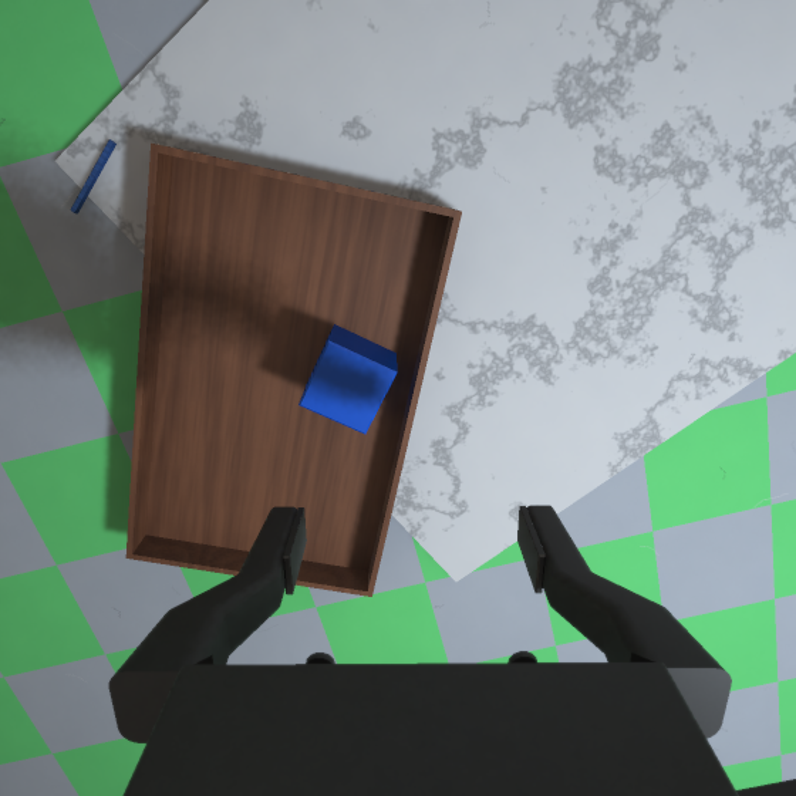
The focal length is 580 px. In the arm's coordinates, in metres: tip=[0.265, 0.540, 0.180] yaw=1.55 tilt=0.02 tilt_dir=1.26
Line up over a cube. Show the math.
Cube: at (350, 380)
Where the gripper would land: (402, 404)
Error right in the picture ≈ -0.020 m
Error up in the picture ≈ 0.021 m
Picture right, in the arm's axes = (cos(yaw), sin(yaw)) = (cos(1.55), sin(1.55)) = (0.021, 1.000)
Picture up, in the arm's axes = (-sin(yaw), cos(yaw)) = (-1.000, 0.021)
Move = error right × picture right + error up × picture up = -0.020 × (0.021, 1.000) + 0.021 × (-1.000, 0.021) = (-0.021, -0.020) m
Goal = tip + move = (0.265, 0.540) + (-0.021, -0.020) = (0.244, 0.520) m
Length of the move = √((-0.021)² + (-0.020)²) = 0.029 m
Lined up before moving (within 0.02 m)? 0.029 ≥ 0.02, so no
